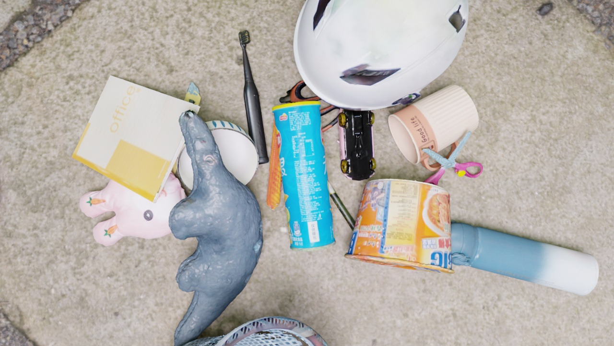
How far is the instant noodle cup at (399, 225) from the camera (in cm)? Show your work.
Edges: (345, 255), (451, 254)
True span parallel to the image plane ≈ 15.0 cm
Apparent span = √((451 − 345)² + (255 − 254)²) = 106 px
Focal length ≈ 440 px
Distance from the camera = focal length × true span / apparent span = 440 × 15.0 / 106 = 62.3 cm
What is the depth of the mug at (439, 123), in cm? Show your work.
Edges: (399, 150), (476, 109)
True span parallel to the image plane ≈ 13.3 cm
Apparent span = √((476 − 399)² + (150 − 109)²) = 87 px
Distance from the camera = focal length × true span / apparent span = 440 × 13.3 / 87 = 67.3 cm
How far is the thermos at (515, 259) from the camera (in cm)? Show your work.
Edges: (451, 241), (598, 278)
True span parallel to the image plane ≈ 22.6 cm
Apparent span = √((598 − 451)² + (278 − 241)²) = 152 px
Distance from the camera = focal length × true span / apparent span = 440 × 22.6 / 152 = 65.4 cm
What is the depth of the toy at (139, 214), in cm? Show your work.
Edges: (81, 210), (185, 194)
True span parallel to the image plane ≈ 16.0 cm
Apparent span = √((185 − 81)² + (210 − 194)²) = 105 px
Distance from the camera = focal length × true span / apparent span = 440 × 16.0 / 105 = 67.0 cm
